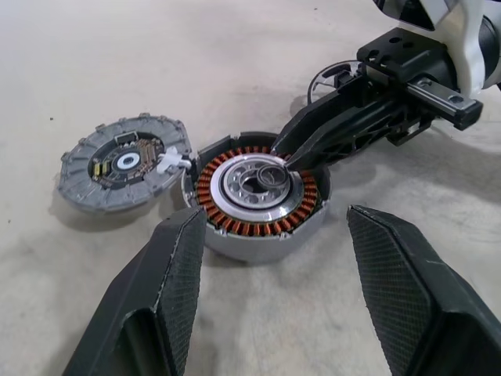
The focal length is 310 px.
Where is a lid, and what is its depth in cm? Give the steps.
Pixel: (119, 168)
Endpoints: (58, 184), (189, 144)
Apparent span = √((189 − 58)² + (184 − 144)²) = 137 px
Actual span ≈ 8.8 cm
Distance from the camera = focal length × actual span ÷ apparent span = 310 × 8.8 ÷ 137 = 19.9 cm
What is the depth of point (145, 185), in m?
0.193
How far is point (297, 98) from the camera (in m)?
0.305
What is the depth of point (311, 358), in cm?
15.0
